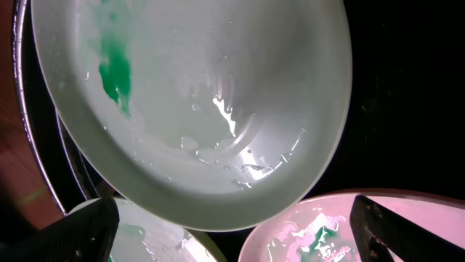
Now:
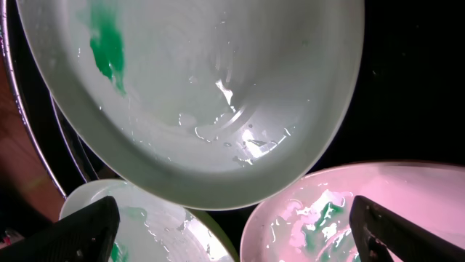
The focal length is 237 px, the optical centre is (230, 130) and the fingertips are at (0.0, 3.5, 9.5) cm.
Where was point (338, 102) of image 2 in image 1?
[332, 132]
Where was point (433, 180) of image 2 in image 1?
[418, 211]
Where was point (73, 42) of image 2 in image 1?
[82, 67]
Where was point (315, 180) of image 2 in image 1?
[310, 205]
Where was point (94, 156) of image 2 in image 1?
[95, 173]
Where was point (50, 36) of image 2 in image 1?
[61, 60]
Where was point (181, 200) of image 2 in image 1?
[180, 219]
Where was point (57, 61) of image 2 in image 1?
[66, 83]
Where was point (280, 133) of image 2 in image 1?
[276, 159]
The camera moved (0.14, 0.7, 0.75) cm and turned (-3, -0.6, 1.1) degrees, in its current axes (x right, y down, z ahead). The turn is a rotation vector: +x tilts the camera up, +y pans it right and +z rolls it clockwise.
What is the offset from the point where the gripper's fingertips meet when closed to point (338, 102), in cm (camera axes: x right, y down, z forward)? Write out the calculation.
Match in image 1: (332, 132)
Lens distortion: small
With the camera's turn undone = (332, 132) rotated by (3, 0.6, -1.1) degrees = (335, 118)
Shift in y = 118 − 102 = 16 px
Pixels from centre = 118 − 130 = -12 px
Depth = (focal length × move down − pixels from centre × move ahead) ÷ shift = (237 × 0.7 − (-12) × 0.75) ÷ 16 = (165.9 − (-9)) ÷ 16 = 174.9 ÷ 16 = 10.9 cm
Right of the camera = (x − centre x) × depth ÷ focal length = (338 − 230) × 10.9 ÷ 237 = 5.0 cm
Down from the camera = (y − centre y) × depth ÷ focal length = (102 − 130) × 10.9 ÷ 237 = -1.3 cm
From the fingertips = (right, down, depth) − fingertips = (5.0, -1.3, 10.9) − (0.0, 3.5, 9.5) = (5.0, -4.8, 1.4) cm
Between the fingers? no
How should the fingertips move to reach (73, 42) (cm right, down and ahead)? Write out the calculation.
Match in image 1: (82, 67)
Lens distortion: small
With the camera's turn undone = (82, 67) rotated by (3, 0.6, -1.1) degrees = (82, 57)
Shift in y = 57 − 42 = 15 px
Pixels from centre = 57 − 130 = -73 px
Depth = (focal length × move down − pixels from centre × move ahead) ÷ shift = (237 × 0.7 − (-73) × 0.75) ÷ 15 = (165.9 − (-54.75)) ÷ 15 = 220.65 ÷ 15 = 14.7 cm
Right of the camera ≈ -9.9 cm
Down from the camera ≈ -5.5 cm
From the fingertips = (right, down, depth) − fingertips = (-9.9, -5.5, 14.7) − (0.0, 3.5, 9.5) = (-9.9, -9.0, 5.2) cm
Between the fingers? no
